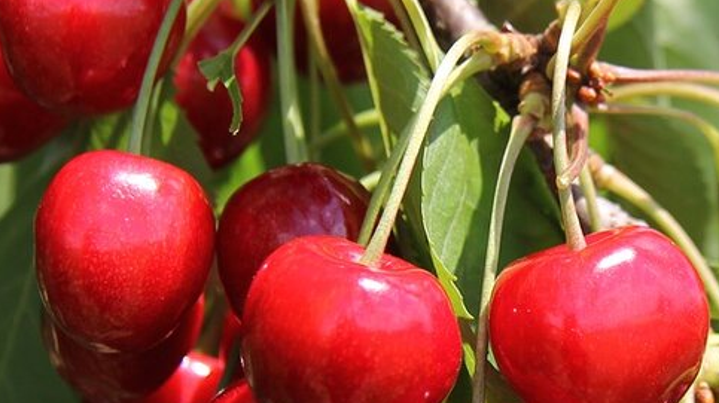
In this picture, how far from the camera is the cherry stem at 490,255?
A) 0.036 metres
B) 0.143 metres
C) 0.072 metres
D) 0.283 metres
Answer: D
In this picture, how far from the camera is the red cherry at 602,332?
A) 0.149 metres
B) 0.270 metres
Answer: B
